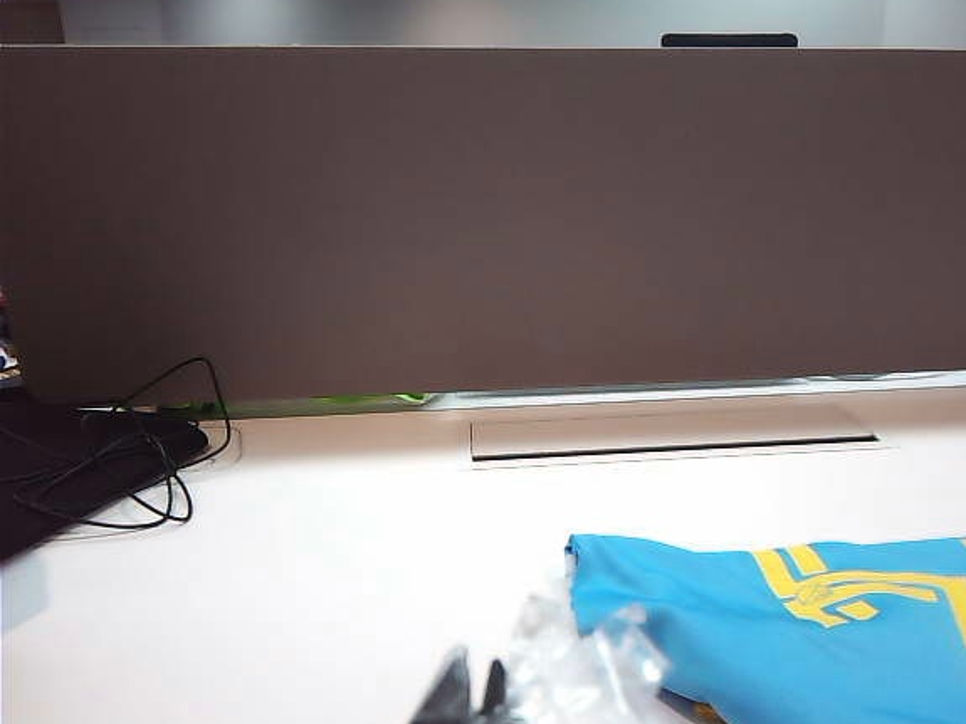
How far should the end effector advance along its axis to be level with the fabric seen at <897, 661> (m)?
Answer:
0.20 meters
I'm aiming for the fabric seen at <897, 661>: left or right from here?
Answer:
right
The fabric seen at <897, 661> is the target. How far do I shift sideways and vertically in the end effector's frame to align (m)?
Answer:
0.18 meters right, then 0.22 meters down
